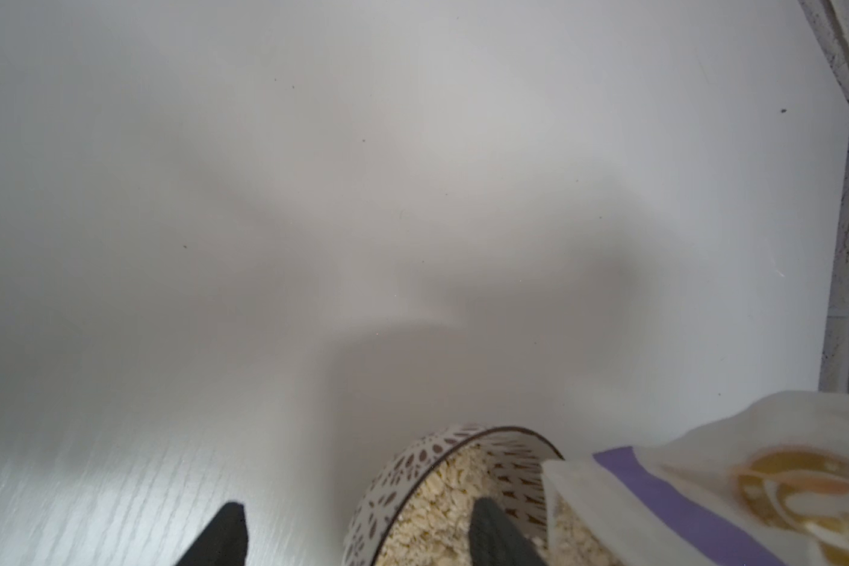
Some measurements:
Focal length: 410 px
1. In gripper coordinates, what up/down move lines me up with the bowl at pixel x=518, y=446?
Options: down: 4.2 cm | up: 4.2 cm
down: 4.2 cm
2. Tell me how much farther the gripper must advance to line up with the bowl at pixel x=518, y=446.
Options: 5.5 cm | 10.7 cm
5.5 cm
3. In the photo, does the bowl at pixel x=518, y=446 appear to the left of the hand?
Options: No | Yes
No
